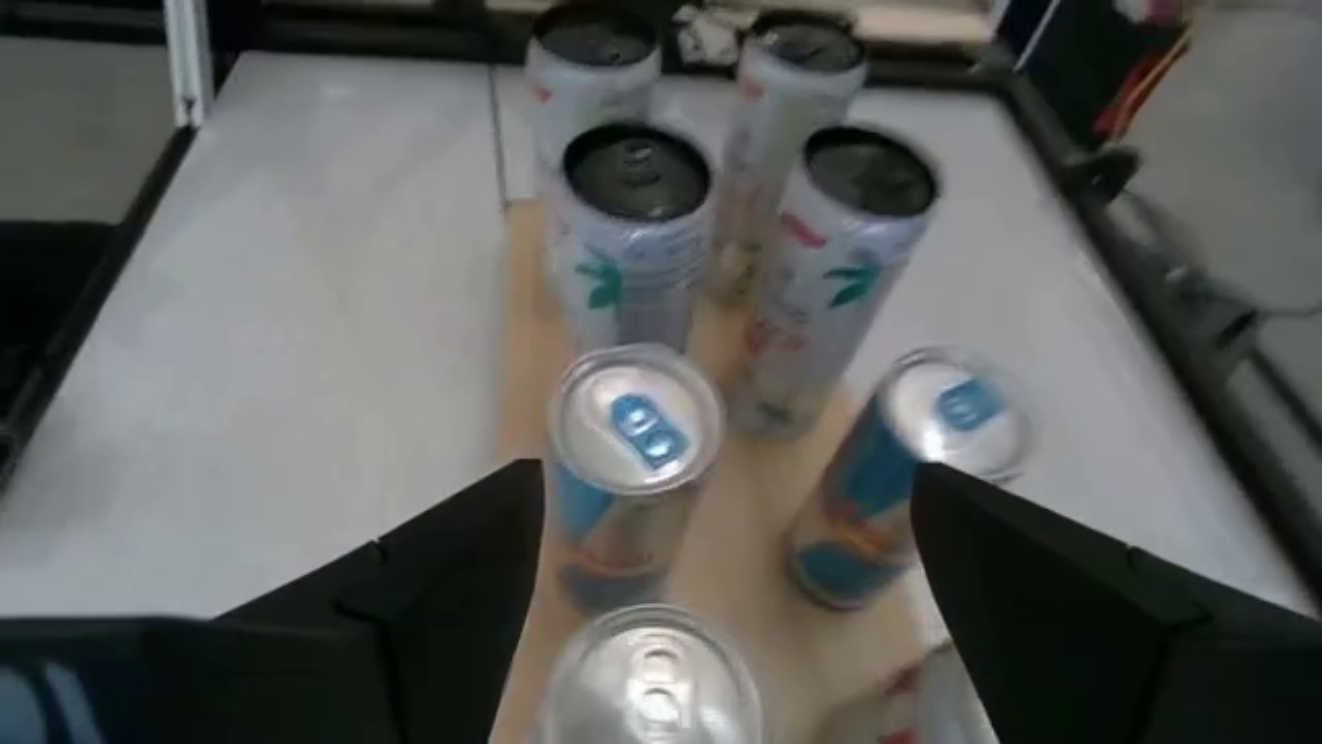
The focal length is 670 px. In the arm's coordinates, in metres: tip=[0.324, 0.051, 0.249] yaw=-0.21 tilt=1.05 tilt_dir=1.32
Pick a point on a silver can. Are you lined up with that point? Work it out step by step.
Silver can: pixel (653, 683)
Where the gripper would land, going straight down: (686, 659)
Offset right in the picture ≈ -0.009 m
Offset up in the picture ≈ -0.006 m
Picture right, in the arm's axes = (cos(yaw), sin(yaw)) = (cos(-0.21), sin(-0.21)) = (0.978, -0.208)
Picture up, in the arm's axes = (-sin(yaw), cos(yaw)) = (0.208, 0.978)
Move = offset right × picture right + offset up × picture up = -0.009 × (0.978, -0.208) + (-0.006) × (0.208, 0.978) = (-0.010, -0.004) m
Target = tip + move = (0.324, 0.051) + (-0.010, -0.004) = (0.314, 0.047) m
Length of the move = √((-0.010)² + (-0.004)²) = 0.011 m
Lined up (within 0.02 m)? 0.011 < 0.02, so yes
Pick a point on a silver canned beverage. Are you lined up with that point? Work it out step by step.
Silver canned beverage: pixel (942, 414)
Where the gripper would land, going straight down: (686, 659)
Offset right in the picture ≈ 0.084 m
Offset up in the picture ≈ 0.075 m
Picture right, in the arm's axes = (cos(yaw), sin(yaw)) = (cos(-0.21), sin(-0.21)) = (0.978, -0.208)
Picture up, in the arm's axes = (-sin(yaw), cos(yaw)) = (0.208, 0.978)
Move = offset right × picture right + offset up × picture up = 0.084 × (0.978, -0.208) + 0.075 × (0.208, 0.978) = (0.098, 0.056) m
Target = tip + move = (0.324, 0.051) + (0.098, 0.056) = (0.422, 0.107) m
Length of the move = √(0.098² + 0.056²) = 0.113 m
Lined up (within 0.02 m)? 0.113 ≥ 0.02, so no
